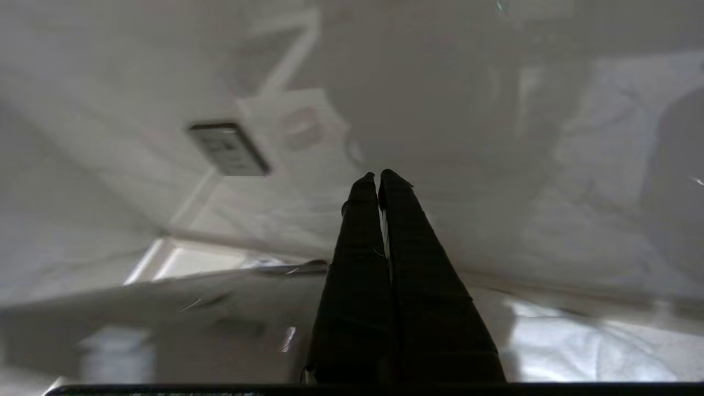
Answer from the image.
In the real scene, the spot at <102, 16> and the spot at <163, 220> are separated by 50.5 cm, point to point.
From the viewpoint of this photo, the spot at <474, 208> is 38.9 cm away.
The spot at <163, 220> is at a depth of 77.8 cm.
